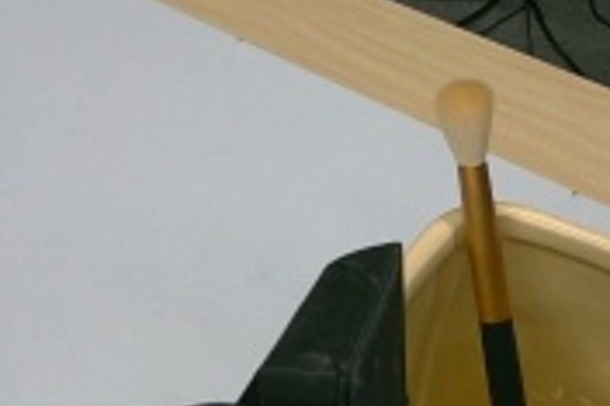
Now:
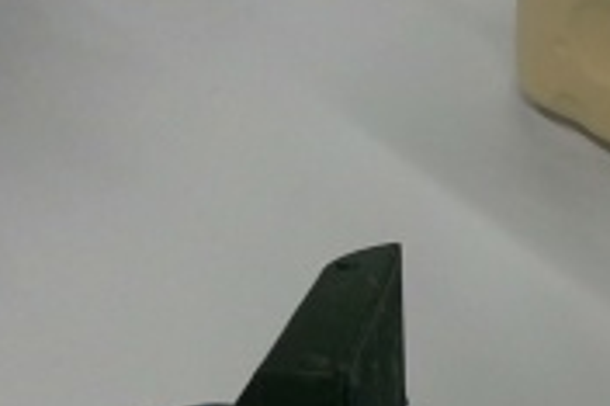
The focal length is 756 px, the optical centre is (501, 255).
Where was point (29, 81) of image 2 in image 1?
out of view
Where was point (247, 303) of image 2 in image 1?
out of view
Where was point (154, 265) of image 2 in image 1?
out of view
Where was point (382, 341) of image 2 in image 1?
on the gripper
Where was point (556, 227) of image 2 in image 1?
out of view
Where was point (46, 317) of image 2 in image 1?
out of view
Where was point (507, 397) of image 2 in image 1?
out of view
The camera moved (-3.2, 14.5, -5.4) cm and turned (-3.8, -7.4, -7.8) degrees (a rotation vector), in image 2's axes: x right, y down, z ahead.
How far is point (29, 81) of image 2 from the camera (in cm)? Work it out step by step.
In image 1: out of view, so can't triangulate
Depth by eye ≈ 27.3 cm
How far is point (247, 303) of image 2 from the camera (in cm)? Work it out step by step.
In image 1: out of view, so can't triangulate
Depth by eye ≈ 22.0 cm
